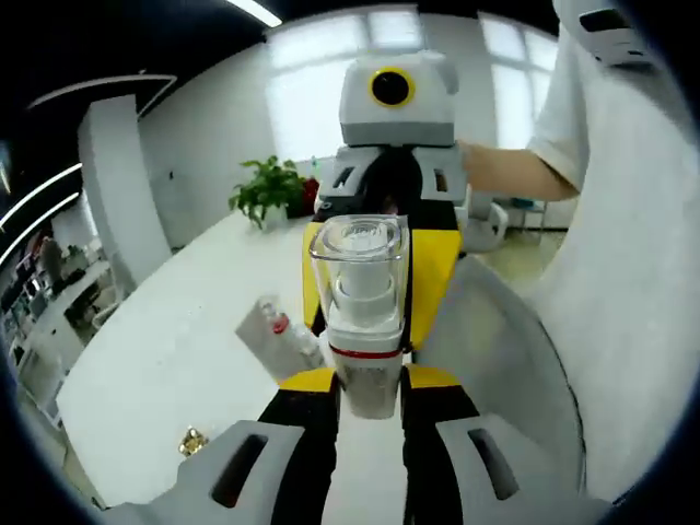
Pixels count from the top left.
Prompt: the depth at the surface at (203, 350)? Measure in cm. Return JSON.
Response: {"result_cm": 44.7}

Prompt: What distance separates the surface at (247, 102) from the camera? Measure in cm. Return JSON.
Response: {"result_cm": 198.0}

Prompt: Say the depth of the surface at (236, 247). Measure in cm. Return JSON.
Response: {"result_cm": 95.9}

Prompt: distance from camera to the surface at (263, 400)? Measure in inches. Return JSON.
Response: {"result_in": 13.4}

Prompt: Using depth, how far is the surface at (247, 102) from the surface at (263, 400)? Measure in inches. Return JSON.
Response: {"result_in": 111.6}

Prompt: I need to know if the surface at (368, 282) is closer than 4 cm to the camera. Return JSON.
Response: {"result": false}

